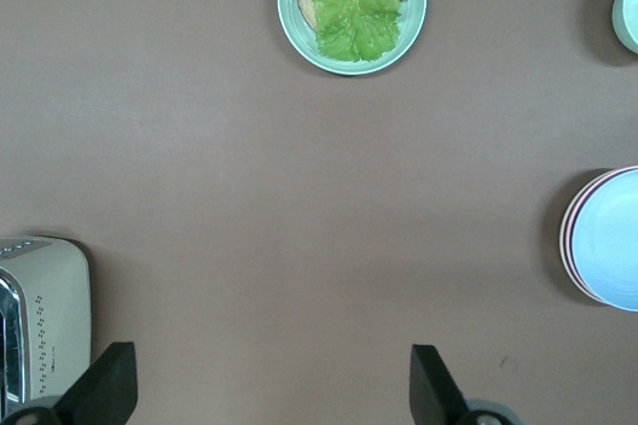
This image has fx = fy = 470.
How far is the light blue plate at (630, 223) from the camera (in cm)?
65.5
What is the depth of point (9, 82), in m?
0.636
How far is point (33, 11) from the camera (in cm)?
62.8
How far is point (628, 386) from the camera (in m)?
0.686
